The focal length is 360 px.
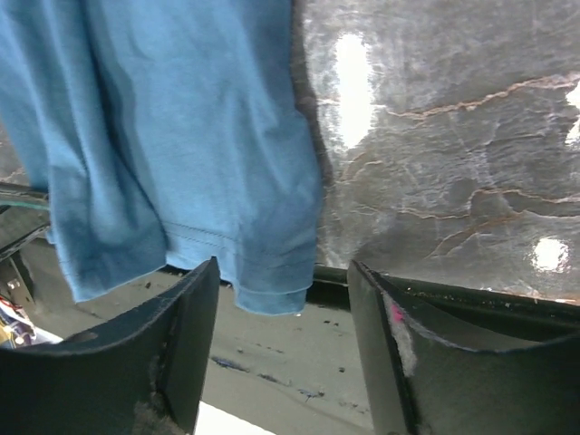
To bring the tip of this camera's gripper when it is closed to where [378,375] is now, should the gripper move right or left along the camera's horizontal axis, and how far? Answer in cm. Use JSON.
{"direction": "right", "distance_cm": 2.8}

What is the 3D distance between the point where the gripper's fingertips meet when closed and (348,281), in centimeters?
2.8

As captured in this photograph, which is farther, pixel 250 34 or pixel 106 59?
pixel 106 59

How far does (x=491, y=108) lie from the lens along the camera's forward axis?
104mm

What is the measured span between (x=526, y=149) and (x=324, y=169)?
6.6cm

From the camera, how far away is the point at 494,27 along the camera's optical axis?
0.10m

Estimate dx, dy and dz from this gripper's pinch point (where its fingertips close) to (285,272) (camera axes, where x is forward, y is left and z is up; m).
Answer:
(-0.005, -0.001, -0.001)

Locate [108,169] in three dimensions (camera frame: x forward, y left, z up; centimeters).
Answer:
(16.4, 8.4, 2.3)

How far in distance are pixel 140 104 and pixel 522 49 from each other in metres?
0.15

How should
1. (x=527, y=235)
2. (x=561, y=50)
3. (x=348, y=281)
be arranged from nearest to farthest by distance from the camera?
(x=561, y=50) → (x=527, y=235) → (x=348, y=281)

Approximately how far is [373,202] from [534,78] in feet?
0.20

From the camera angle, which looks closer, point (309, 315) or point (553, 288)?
point (553, 288)

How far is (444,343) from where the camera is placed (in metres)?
0.06

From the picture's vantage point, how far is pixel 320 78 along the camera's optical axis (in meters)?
0.12

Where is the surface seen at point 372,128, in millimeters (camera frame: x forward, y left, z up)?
(124, -29, 32)

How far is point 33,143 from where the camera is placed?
20.8 centimetres

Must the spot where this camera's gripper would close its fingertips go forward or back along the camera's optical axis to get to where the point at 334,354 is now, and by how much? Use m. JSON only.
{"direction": "forward", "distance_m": 0.029}

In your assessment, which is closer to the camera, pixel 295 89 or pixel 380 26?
pixel 380 26

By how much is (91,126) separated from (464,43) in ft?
0.49

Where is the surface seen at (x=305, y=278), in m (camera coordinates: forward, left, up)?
(0.146, -0.007, -0.025)

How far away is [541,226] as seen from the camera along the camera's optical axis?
110 mm

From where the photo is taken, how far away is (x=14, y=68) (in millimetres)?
182

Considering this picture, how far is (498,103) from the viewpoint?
0.335 feet

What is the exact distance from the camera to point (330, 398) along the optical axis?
19.1cm

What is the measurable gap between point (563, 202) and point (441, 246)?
39 mm

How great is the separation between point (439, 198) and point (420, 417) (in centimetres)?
7.4

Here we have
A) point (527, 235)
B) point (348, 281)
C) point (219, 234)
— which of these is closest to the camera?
point (527, 235)
